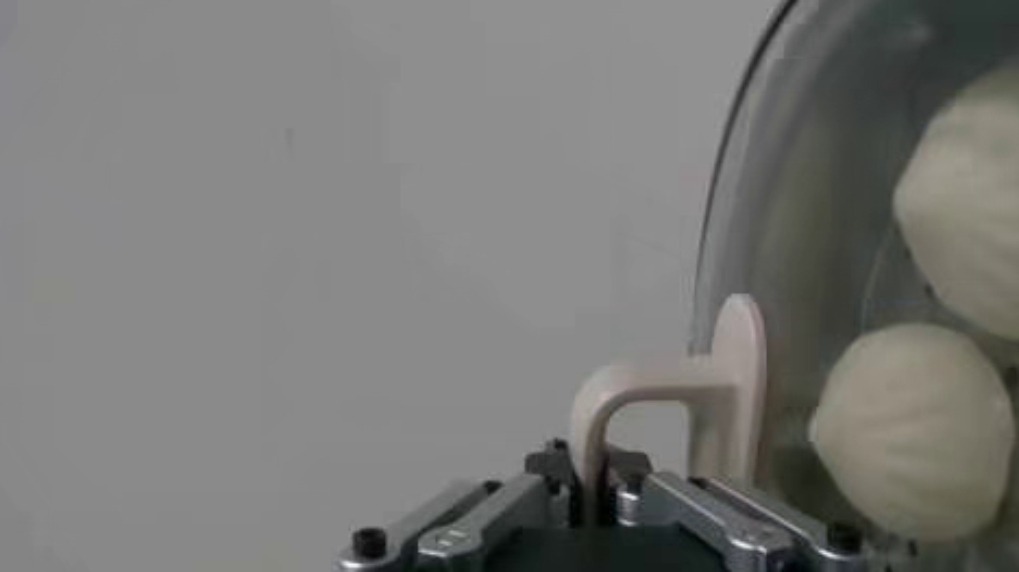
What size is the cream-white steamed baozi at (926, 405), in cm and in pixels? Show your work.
Physical size: about 7.1 cm
Opposite edges: (880, 524), (955, 334)
Size in pixels = sqrt((955 - 880)^2 + (524 - 334)^2) = 204 px
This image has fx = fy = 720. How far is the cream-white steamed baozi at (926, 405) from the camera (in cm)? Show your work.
Depth = focal length * physical size / size in pixels = 720 * 7.1 / 204 = 25.1 cm
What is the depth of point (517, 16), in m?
0.460
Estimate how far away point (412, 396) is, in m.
0.476
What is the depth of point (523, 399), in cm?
47.9
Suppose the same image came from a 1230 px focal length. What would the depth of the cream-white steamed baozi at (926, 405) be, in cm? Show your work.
Depth = focal length * physical size / size in pixels = 1230 * 7.1 / 204 = 42.8 cm
